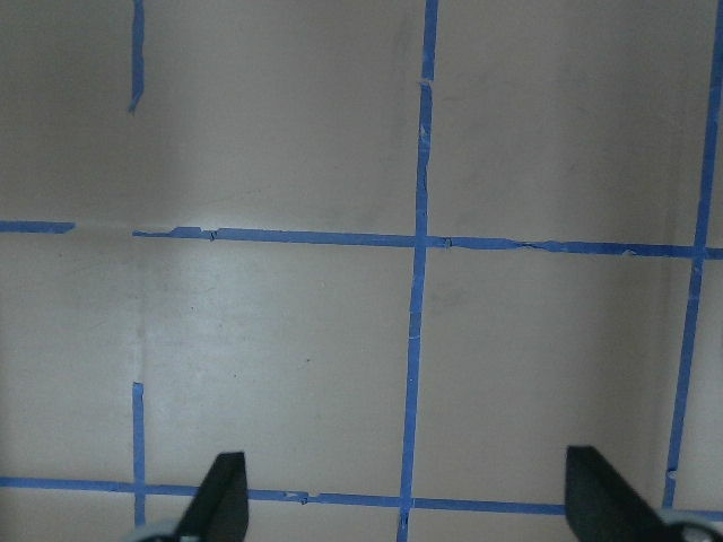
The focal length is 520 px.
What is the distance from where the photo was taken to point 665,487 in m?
0.46

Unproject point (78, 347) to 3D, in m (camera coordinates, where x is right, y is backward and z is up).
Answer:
(-0.251, -0.462, -0.066)

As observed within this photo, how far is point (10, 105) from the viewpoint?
0.44 m

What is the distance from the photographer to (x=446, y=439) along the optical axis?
18.28 inches

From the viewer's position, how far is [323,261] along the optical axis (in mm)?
450

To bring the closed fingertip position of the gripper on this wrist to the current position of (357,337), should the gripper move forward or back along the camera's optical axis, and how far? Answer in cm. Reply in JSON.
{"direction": "forward", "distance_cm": 29.6}

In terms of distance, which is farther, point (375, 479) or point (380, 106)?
point (375, 479)

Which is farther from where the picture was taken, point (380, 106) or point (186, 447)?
point (186, 447)

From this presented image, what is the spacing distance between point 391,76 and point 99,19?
0.25m

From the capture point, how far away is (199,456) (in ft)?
1.54

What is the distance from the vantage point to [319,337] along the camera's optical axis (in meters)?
0.46

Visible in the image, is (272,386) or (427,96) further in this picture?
(272,386)

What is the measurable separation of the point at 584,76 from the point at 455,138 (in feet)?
0.38

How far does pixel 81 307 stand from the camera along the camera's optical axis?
0.46 meters

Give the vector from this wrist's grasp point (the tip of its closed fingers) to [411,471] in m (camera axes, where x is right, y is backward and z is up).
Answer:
(0.031, -0.308, -0.120)

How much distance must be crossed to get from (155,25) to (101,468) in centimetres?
38.9

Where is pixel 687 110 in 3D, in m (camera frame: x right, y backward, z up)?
(0.266, -0.429, 0.134)

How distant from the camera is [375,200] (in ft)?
1.46

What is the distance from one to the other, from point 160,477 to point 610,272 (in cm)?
43.5

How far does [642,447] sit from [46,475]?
1.755 feet

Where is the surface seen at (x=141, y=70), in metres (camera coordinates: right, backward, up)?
(-0.185, -0.437, 0.169)

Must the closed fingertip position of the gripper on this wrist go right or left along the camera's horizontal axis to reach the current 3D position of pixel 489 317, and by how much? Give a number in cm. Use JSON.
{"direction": "right", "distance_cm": 9.6}

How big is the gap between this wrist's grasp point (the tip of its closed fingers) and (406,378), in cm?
30.2

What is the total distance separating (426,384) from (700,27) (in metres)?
0.37

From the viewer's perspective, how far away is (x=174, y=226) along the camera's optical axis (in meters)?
0.45
